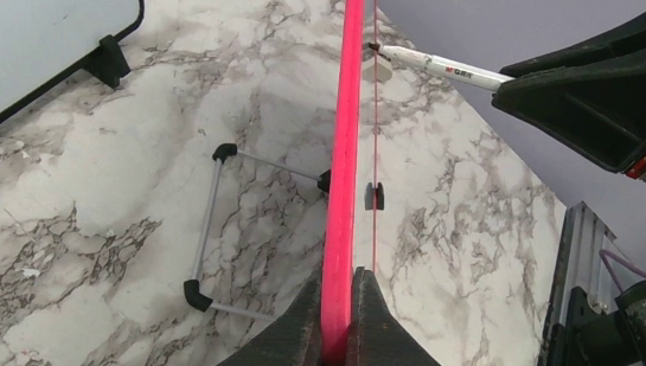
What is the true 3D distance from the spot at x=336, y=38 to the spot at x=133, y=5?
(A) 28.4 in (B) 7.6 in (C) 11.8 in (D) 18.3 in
C
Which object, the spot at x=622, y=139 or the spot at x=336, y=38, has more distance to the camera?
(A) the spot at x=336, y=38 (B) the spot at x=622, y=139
A
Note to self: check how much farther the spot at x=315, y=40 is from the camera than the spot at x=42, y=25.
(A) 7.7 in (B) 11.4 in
B
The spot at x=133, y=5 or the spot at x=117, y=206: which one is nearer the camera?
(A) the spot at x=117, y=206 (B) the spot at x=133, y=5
A
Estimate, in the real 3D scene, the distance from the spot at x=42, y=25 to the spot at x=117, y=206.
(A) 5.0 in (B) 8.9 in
A
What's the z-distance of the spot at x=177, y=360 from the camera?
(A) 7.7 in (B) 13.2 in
B
